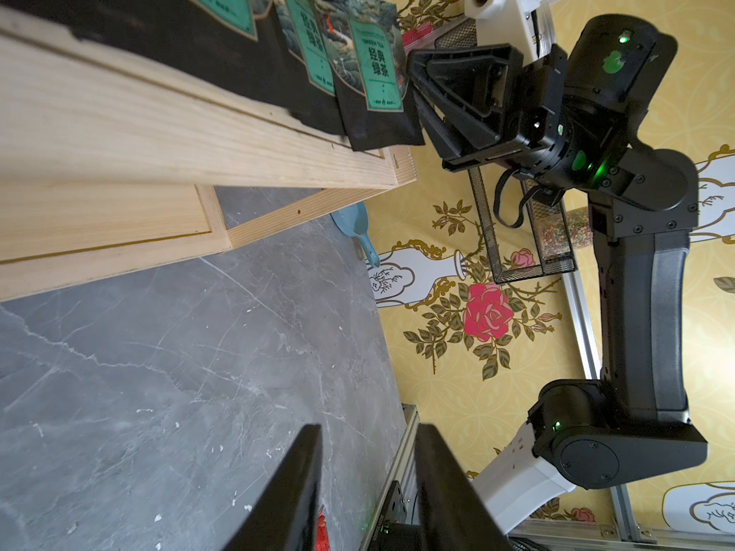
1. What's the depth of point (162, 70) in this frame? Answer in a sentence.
Point (162, 70) sits about 6.9 cm away.
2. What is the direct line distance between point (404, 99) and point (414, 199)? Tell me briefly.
Somewhere around 52.3 cm.
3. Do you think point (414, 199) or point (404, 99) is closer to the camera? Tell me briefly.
Point (404, 99), it seems.
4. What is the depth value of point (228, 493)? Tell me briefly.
29.4 cm or so.
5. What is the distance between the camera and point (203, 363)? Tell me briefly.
Roughly 29.8 cm from the viewpoint.
